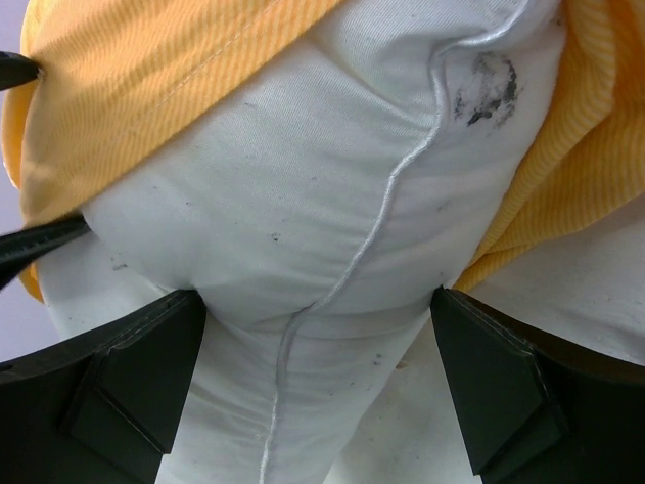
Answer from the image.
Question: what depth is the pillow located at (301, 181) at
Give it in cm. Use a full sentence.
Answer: Seen from the camera, the pillow located at (301, 181) lies at a depth of 10.2 cm.

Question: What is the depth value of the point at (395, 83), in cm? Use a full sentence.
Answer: As far as I can tell, the point at (395, 83) is 8.9 cm from the camera.

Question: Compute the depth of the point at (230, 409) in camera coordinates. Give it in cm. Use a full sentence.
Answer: The point at (230, 409) appears at a camera distance of 14.2 cm.

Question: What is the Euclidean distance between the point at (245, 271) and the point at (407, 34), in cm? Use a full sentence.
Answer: The point at (407, 34) lies at a distance from the point at (245, 271) of about 7.2 cm.

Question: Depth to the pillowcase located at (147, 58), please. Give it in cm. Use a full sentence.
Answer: Relative to the camera, the pillowcase located at (147, 58) sits at a depth of 10.7 cm.

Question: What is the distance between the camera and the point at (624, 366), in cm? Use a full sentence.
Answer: The distance from the camera to the point at (624, 366) comes out to 7.4 cm.

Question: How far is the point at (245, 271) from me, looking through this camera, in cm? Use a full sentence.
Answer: The scene depth at the point at (245, 271) is 11.4 cm.

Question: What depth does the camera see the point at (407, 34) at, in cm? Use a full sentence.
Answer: In this image, the depth of the point at (407, 34) is roughly 8.3 cm.

